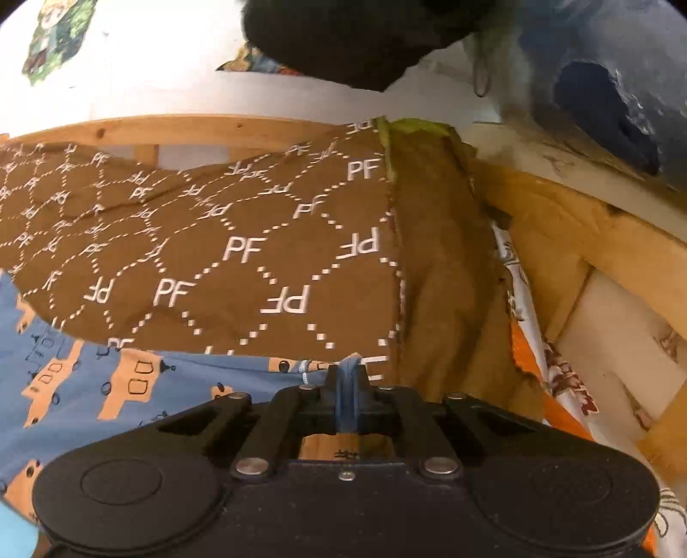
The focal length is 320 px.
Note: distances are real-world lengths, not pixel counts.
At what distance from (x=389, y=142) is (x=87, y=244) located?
374 millimetres

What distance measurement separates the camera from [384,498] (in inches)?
1.86

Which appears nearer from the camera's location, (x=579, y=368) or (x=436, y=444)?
(x=436, y=444)

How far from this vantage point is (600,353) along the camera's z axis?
0.721 ft

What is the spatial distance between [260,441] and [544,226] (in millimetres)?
325

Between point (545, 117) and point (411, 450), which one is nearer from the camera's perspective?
point (411, 450)

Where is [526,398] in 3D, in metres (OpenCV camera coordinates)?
(0.089, 0.051, 0.136)

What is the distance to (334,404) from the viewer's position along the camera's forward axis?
0.097 m

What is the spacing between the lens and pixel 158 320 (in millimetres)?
221

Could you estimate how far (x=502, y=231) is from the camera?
0.330 metres

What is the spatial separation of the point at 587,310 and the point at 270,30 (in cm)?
42.1

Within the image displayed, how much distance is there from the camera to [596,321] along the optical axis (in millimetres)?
230

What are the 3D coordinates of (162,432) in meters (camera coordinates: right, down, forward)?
(-0.044, 0.032, 0.062)

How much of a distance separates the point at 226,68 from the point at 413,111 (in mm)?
349

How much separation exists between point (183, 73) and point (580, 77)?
1.976 feet

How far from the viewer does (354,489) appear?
0.050 metres

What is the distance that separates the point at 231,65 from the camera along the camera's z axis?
43.3 cm

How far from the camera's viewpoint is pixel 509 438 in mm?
62

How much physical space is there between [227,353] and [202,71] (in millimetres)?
531

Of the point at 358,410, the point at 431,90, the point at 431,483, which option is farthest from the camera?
the point at 431,90

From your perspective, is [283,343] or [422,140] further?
[422,140]

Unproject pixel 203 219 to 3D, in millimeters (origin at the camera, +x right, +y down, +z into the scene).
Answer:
(-145, -76, 291)

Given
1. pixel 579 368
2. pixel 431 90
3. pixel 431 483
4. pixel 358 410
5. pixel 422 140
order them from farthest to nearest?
pixel 431 90 > pixel 422 140 > pixel 579 368 > pixel 358 410 > pixel 431 483
